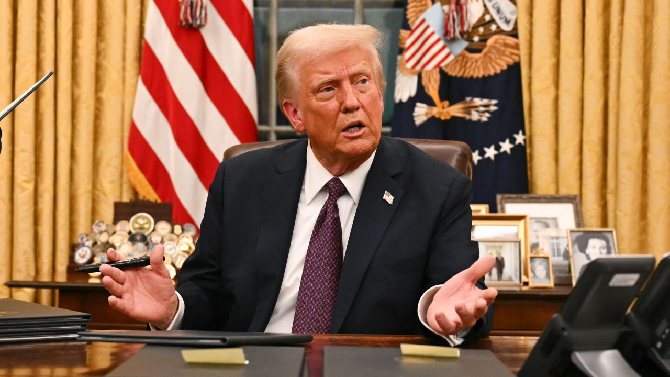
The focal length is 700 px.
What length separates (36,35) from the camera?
327 cm

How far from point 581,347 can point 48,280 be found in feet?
8.87

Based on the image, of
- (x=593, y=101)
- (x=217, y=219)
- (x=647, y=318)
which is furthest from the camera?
(x=593, y=101)

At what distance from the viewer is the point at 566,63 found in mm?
3100

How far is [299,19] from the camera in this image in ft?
11.7

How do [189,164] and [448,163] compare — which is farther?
[189,164]

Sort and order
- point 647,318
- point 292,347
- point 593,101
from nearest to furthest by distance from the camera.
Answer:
point 647,318
point 292,347
point 593,101

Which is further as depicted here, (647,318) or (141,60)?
(141,60)

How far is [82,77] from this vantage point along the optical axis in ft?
10.9

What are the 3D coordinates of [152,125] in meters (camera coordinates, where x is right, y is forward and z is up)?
(-0.86, 3.31, 0.30)

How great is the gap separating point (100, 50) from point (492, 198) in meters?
2.00

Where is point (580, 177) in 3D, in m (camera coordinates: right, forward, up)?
(1.11, 3.15, 0.05)

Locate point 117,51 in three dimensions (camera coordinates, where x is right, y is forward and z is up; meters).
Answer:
(-1.04, 3.32, 0.65)

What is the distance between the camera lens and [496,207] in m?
3.27

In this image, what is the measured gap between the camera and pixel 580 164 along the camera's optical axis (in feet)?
10.3

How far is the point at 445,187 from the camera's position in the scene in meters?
1.90

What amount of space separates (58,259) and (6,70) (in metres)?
0.91

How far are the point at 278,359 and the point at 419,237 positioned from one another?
0.80 meters

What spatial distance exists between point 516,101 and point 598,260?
243 cm

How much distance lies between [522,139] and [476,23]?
573 mm

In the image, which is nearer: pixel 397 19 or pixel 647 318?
pixel 647 318

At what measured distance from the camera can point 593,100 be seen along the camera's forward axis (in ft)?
10.1

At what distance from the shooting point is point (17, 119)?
10.7ft
